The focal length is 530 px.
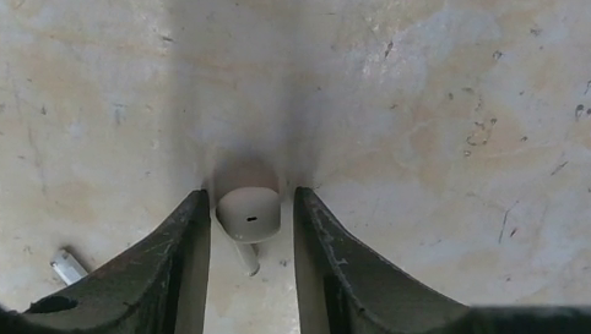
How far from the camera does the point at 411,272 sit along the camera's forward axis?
0.556ft

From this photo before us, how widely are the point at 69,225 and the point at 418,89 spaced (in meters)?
0.11

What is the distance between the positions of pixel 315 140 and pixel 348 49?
26 mm

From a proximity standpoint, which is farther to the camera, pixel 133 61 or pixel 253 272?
pixel 253 272

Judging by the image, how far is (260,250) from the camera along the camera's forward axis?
16.2cm

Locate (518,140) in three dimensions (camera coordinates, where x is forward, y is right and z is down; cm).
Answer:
(14.6, 6.0, -0.8)

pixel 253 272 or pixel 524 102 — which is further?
pixel 253 272

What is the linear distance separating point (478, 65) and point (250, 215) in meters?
0.07

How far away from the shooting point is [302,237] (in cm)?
11.8

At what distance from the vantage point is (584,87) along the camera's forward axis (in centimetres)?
13.9

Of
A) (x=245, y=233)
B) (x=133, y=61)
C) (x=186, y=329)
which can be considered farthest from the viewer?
(x=245, y=233)

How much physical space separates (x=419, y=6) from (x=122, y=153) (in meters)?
0.09

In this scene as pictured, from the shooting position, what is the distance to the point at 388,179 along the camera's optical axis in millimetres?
151

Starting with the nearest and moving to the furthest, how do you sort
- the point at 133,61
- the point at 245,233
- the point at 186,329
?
the point at 186,329, the point at 133,61, the point at 245,233

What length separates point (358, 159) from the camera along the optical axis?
14.7 cm

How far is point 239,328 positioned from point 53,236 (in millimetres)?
67

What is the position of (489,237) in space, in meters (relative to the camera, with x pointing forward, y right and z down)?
(0.164, 0.058, 0.021)

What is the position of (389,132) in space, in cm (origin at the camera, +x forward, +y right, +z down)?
(14.3, 2.5, -0.9)

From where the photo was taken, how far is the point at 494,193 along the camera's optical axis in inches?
6.11

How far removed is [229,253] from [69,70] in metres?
0.07

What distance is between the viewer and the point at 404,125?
0.466ft

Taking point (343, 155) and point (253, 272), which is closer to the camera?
point (343, 155)

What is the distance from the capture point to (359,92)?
13.6 centimetres
